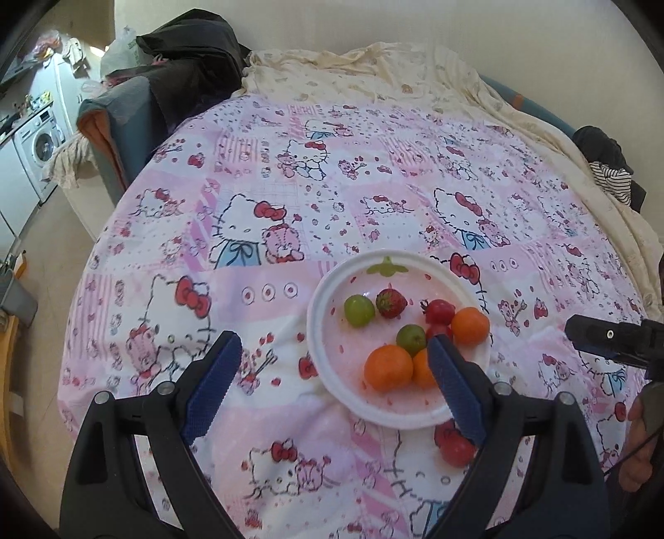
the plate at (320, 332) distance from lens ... 23.1 centimeters
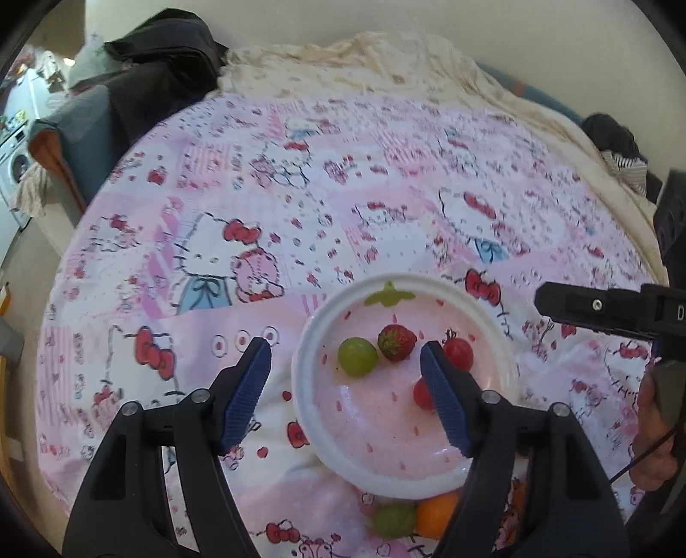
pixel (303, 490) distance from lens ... 13.6 centimeters
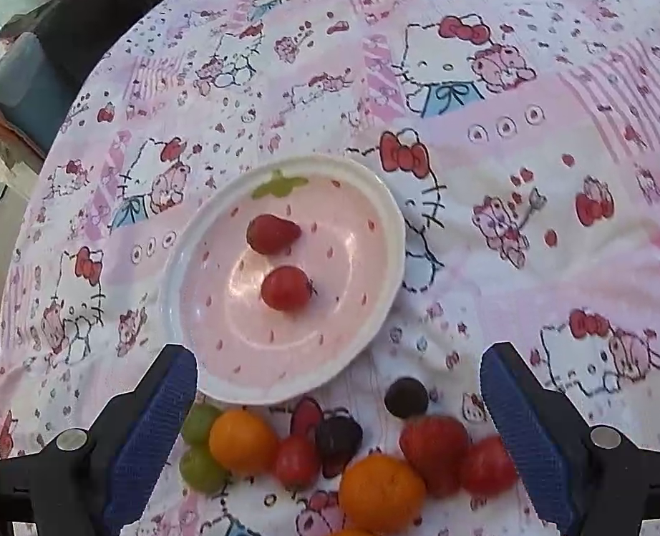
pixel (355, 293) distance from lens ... 29.6 centimeters
